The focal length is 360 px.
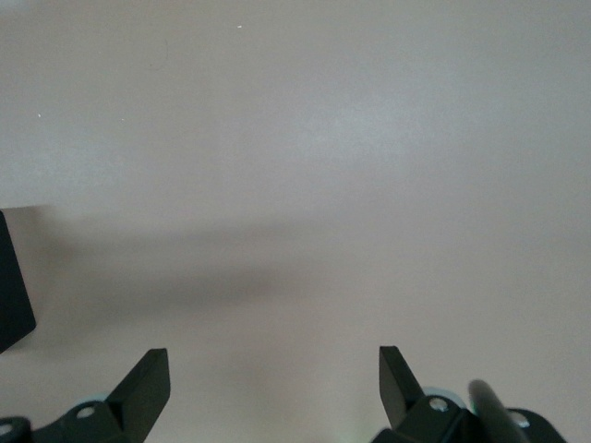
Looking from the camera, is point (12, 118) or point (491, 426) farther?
point (12, 118)

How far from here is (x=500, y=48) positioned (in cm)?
54.7

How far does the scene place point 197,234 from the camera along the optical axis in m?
0.605

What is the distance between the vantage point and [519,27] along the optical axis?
542mm

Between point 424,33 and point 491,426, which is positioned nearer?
point 491,426

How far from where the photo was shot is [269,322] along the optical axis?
626mm

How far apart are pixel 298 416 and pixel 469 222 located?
46.0cm

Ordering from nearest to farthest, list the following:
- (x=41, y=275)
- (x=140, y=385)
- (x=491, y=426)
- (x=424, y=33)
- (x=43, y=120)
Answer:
(x=491, y=426) → (x=140, y=385) → (x=424, y=33) → (x=43, y=120) → (x=41, y=275)

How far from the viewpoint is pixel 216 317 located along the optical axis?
627 mm

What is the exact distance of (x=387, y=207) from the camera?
590 mm

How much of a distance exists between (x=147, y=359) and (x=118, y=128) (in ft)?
1.736

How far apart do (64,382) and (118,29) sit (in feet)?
2.061

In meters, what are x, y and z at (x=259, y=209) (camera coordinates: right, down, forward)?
(-0.063, -0.022, 0.596)

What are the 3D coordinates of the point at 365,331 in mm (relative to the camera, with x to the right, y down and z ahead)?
(118, 190, 624)

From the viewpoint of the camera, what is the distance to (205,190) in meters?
0.593

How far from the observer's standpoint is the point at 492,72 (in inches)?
21.78

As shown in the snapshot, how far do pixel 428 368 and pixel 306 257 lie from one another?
0.298 m

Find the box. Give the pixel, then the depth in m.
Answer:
(14, 287), 0.589 m
